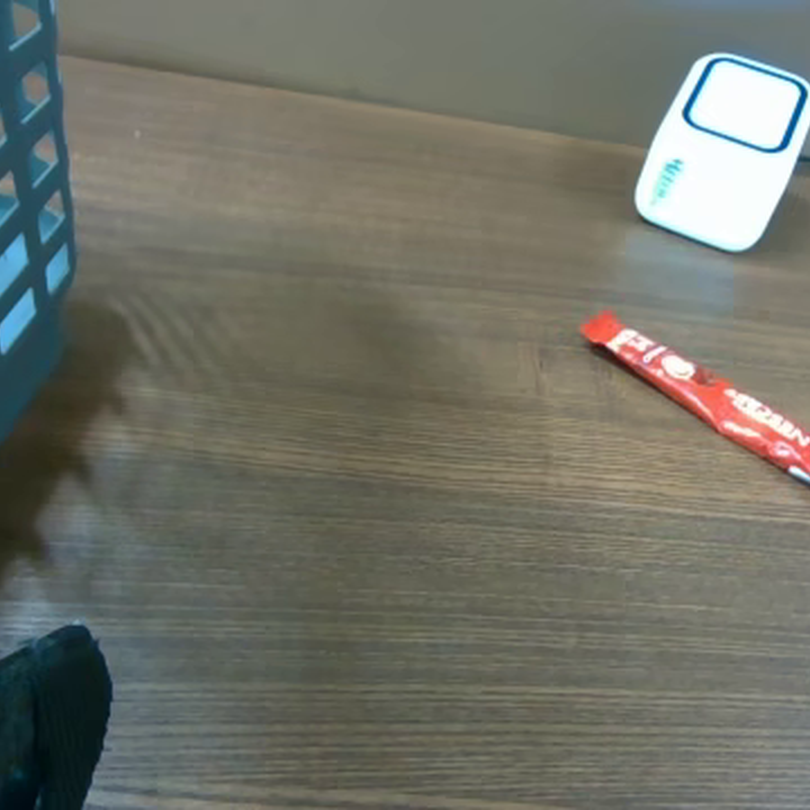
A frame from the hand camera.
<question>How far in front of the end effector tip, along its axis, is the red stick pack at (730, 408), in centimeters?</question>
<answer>25 cm</answer>
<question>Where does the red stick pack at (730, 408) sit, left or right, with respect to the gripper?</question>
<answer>right</answer>
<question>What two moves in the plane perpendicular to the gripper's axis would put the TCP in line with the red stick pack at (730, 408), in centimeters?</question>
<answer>12 cm right, 9 cm down</answer>
